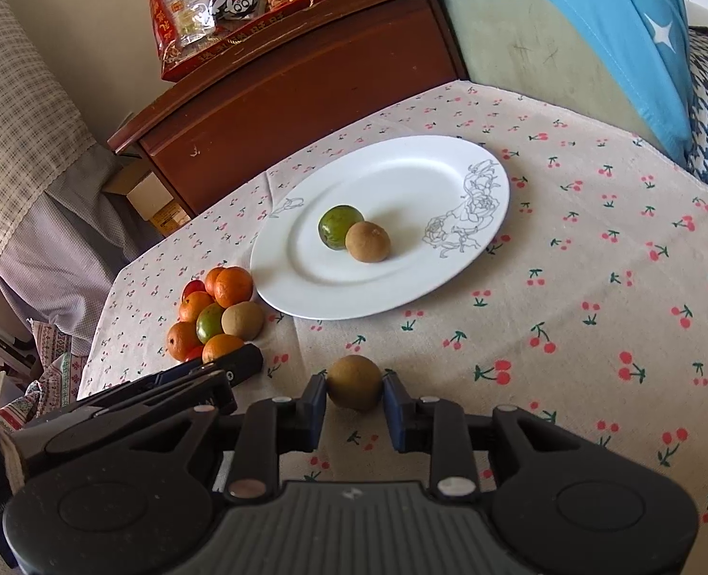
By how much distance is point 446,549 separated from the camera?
0.132 ft

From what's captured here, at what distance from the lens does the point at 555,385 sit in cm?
13.2

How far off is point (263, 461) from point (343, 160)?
30.6 cm

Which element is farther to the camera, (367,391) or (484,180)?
(484,180)

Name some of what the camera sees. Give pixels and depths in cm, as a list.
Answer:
- brown fruit (355, 382): 13.7 cm
- plate (309, 285): 23.3 cm

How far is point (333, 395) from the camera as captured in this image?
140mm

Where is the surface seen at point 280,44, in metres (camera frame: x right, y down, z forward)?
(-0.086, -0.292, 0.346)

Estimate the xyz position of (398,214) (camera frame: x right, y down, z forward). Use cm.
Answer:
(3.2, -5.4, 25.5)

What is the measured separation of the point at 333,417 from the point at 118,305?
0.370m

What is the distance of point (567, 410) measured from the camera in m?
0.123

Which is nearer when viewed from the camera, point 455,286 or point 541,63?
point 455,286

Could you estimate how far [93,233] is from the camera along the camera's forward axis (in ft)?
1.679

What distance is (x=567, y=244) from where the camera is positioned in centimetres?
17.9

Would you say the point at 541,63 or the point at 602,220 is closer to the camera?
the point at 602,220

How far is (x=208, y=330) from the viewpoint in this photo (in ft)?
0.778

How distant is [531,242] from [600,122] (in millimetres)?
150

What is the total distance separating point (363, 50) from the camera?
37.4cm

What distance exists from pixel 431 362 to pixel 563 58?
276mm
